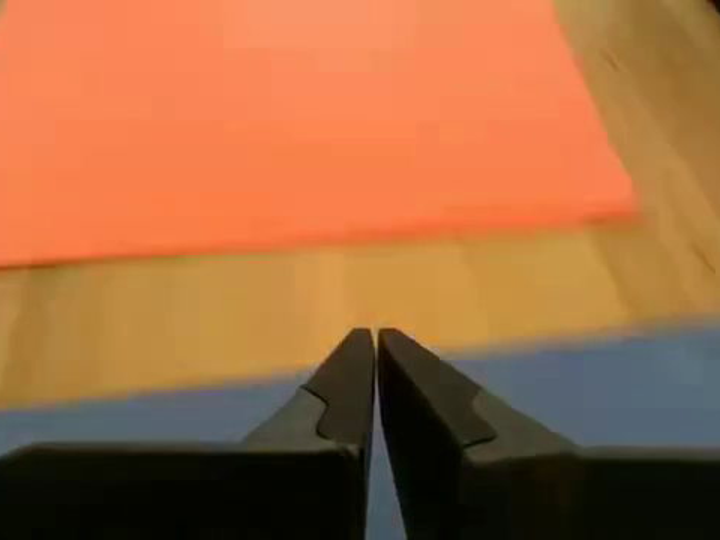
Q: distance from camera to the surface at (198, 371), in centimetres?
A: 16.5 cm
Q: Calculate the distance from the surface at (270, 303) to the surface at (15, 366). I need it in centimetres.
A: 9.6 cm
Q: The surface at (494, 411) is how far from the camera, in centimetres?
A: 7.1 cm
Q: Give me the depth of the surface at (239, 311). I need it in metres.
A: 0.177 m
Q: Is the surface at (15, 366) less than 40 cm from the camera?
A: Yep
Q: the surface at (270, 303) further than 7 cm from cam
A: Yep
